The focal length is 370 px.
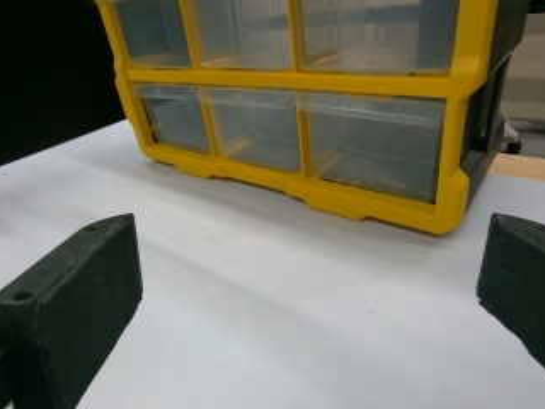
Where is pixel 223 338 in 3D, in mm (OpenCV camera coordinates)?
(-29, 82, 226)

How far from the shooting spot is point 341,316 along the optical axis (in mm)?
228

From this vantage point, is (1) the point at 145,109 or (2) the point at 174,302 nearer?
(2) the point at 174,302

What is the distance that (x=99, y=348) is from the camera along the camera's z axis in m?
0.074

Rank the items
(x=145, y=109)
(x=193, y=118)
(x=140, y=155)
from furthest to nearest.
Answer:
1. (x=140, y=155)
2. (x=145, y=109)
3. (x=193, y=118)

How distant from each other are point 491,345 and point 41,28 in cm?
161.6

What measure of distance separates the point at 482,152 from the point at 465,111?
9.4 cm

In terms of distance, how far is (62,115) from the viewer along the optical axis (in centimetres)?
144.0

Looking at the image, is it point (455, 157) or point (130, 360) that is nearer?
point (130, 360)

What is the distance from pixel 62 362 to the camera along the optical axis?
2.50 inches

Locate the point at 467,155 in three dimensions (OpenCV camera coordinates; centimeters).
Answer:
(15.0, -3.7, 28.2)

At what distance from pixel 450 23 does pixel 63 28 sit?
154.7 cm

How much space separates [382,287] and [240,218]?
14.8 centimetres

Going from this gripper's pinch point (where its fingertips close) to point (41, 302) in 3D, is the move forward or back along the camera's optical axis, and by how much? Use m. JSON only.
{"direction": "back", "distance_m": 0.053}

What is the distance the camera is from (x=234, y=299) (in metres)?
0.254

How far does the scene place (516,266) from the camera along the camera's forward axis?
81 mm

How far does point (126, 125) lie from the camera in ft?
2.240

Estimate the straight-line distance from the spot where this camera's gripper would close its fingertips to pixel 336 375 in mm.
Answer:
119

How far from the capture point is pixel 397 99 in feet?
0.819

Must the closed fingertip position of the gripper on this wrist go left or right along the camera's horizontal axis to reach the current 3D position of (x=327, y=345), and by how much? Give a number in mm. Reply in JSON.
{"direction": "right", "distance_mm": 22}

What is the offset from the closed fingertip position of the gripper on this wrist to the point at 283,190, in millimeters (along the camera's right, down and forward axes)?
(1, -20, 246)

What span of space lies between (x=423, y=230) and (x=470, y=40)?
0.142 metres

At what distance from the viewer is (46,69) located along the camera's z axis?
1355mm

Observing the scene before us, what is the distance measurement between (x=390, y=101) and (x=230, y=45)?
0.161 meters

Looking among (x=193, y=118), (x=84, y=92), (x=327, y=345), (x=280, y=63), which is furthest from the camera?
(x=84, y=92)

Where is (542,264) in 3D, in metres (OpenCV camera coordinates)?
(0.055, 0.012, 0.075)

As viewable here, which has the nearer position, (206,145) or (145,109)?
(206,145)
